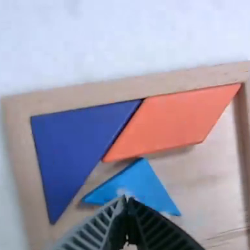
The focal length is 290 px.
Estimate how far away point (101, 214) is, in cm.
11.2
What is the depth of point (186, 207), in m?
0.149
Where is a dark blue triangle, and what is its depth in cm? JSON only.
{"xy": [71, 144], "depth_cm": 12.8}
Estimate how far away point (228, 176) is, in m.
0.153
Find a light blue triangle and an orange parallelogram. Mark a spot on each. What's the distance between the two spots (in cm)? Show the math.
Light blue triangle: pixel (139, 183), depth ≈ 14.0 cm
Orange parallelogram: pixel (174, 122), depth ≈ 13.6 cm
Gap across the image ≈ 3.3 cm
Depth gap = 14.0 - 13.6 = 0.4 cm
Distance = sqrt(gap across the image^2 + depth gap^2) = sqrt(3.3^2 + 0.4^2) = 3.3 cm
